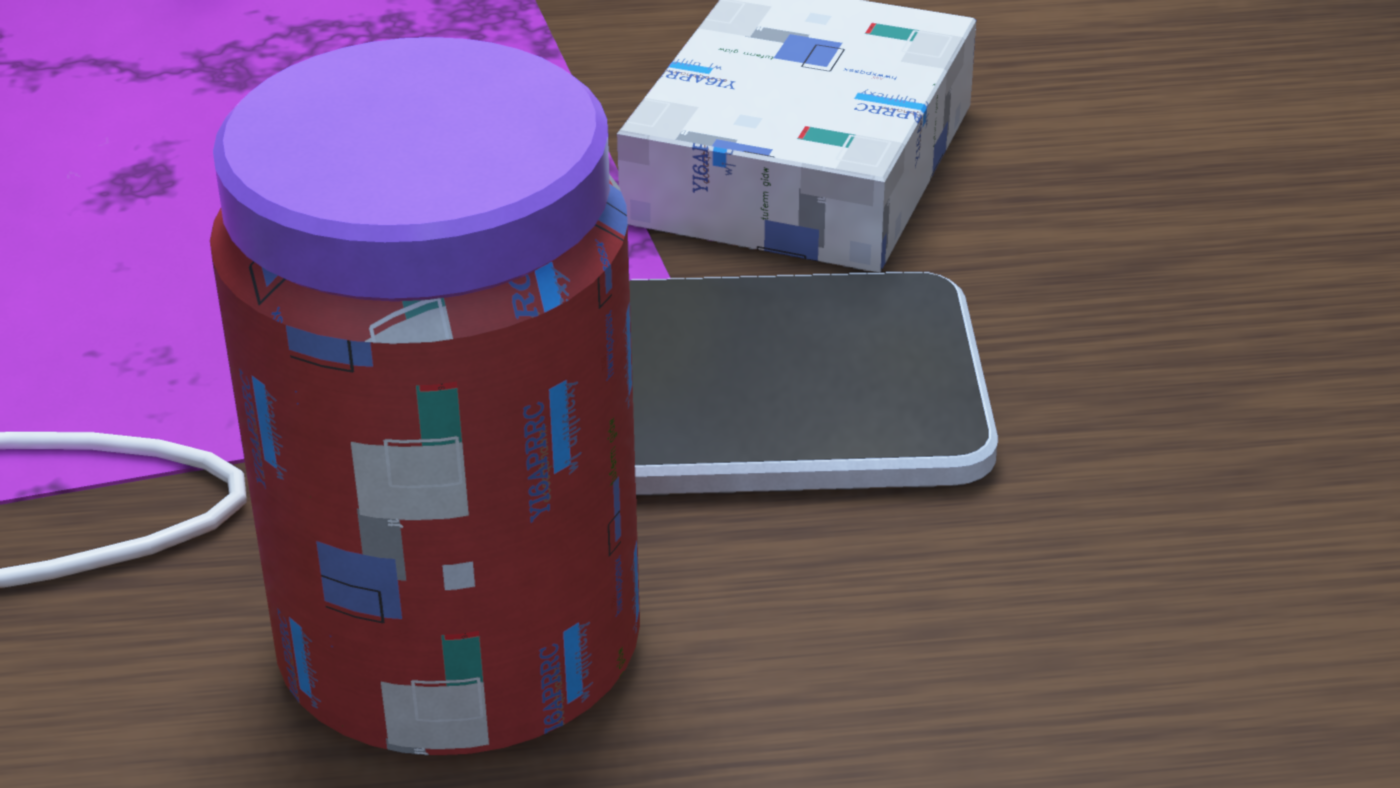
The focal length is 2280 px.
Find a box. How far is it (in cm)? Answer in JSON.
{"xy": [799, 127], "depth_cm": 57.9}
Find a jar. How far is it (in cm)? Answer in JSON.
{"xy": [433, 388], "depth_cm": 38.4}
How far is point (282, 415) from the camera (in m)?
0.397
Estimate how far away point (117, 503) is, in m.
0.507
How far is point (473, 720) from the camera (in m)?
0.432
